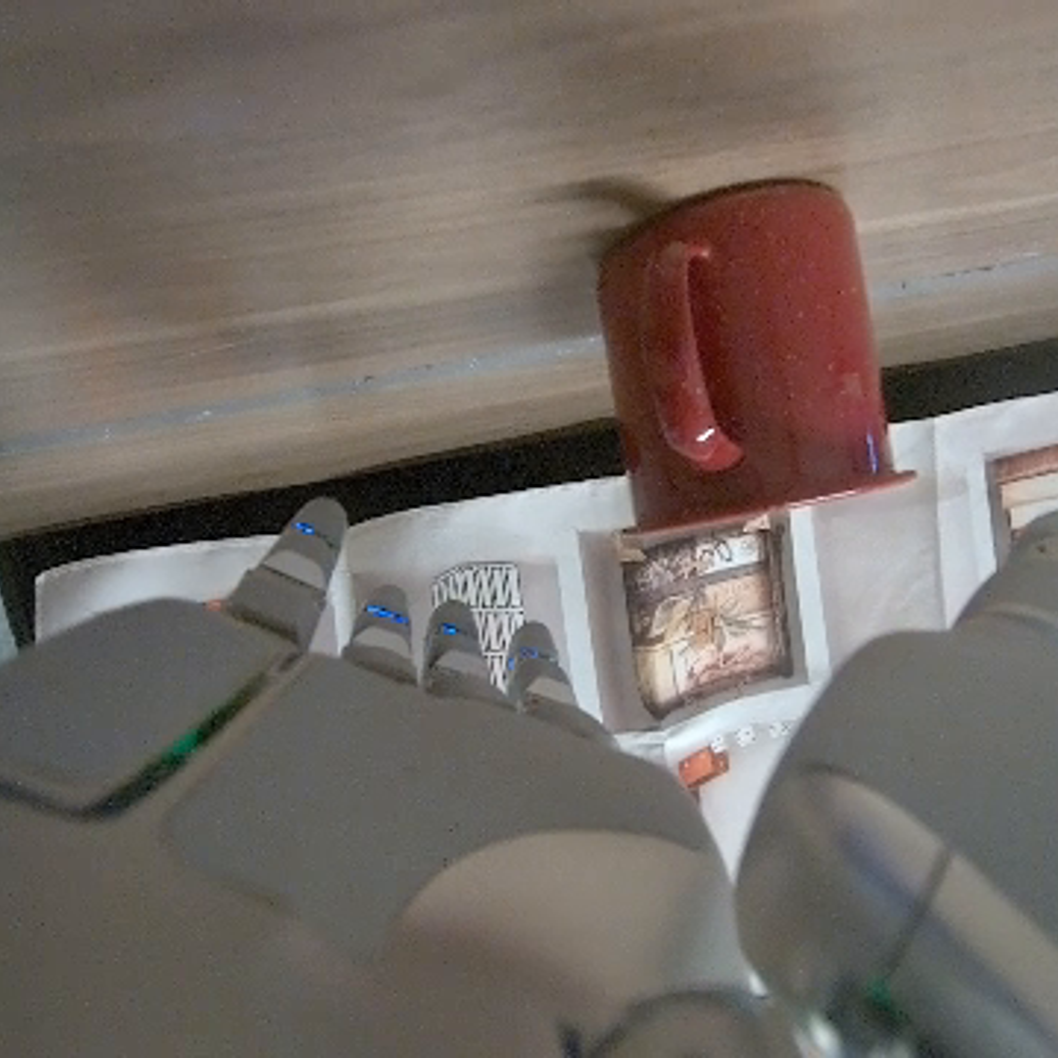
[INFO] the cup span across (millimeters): 70
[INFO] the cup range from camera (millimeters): 168
